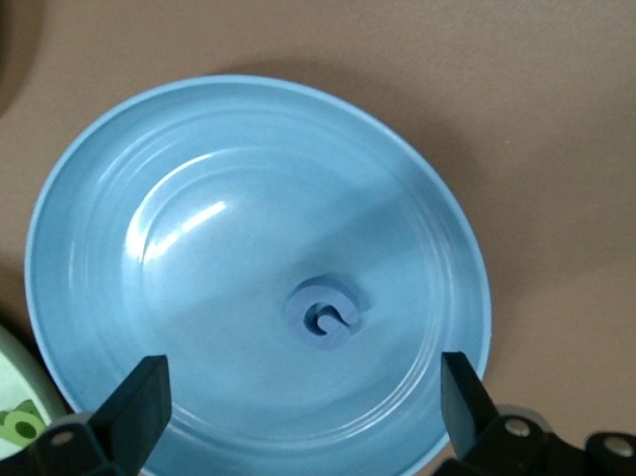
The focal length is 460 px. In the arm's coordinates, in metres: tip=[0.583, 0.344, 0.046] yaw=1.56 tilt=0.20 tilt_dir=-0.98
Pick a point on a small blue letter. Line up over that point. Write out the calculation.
Small blue letter: pixel (329, 315)
Spot straight below the gripper: (324, 311)
Gap right in the image ~ 0.002 m
Gap up in the image ~ -0.001 m
Image right, in the arm's axes = (cos(yaw), sin(yaw)) = (cos(1.56), sin(1.56)) = (0.011, 1.000)
Image up, in the arm's axes = (-sin(yaw), cos(yaw)) = (-1.000, 0.011)
Move = gap right * image right + gap up * image up = 0.002 * (0.011, 1.000) + (-0.001) * (-1.000, 0.011) = (0.001, 0.002) m
Target = tip + move = (0.583, 0.344) + (0.001, 0.002) = (0.584, 0.346) m
Length of the move = sqrt(0.001**2 + 0.002**2) = 0.002 m
Lined up already (within 0.02 m)? 0.002 < 0.02, so yes
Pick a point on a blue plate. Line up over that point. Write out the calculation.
Blue plate: pixel (193, 204)
Spot straight below the gripper: (324, 311)
Gap right in the image ~ -0.059 m
Gap up in the image ~ 0.045 m
Image right, in the arm's axes = (cos(yaw), sin(yaw)) = (cos(1.56), sin(1.56)) = (0.011, 1.000)
Image up, in the arm's axes = (-sin(yaw), cos(yaw)) = (-1.000, 0.011)
Move = gap right * image right + gap up * image up = -0.059 * (0.011, 1.000) + 0.045 * (-1.000, 0.011) = (-0.046, -0.059) m
Target = tip + move = (0.583, 0.344) + (-0.046, -0.059) = (0.537, 0.285) m
Length of the move = sqrt((-0.046)**2 + (-0.059)**2) = 0.075 m
Lined up already (within 0.02 m)? 0.075 >= 0.02, so no
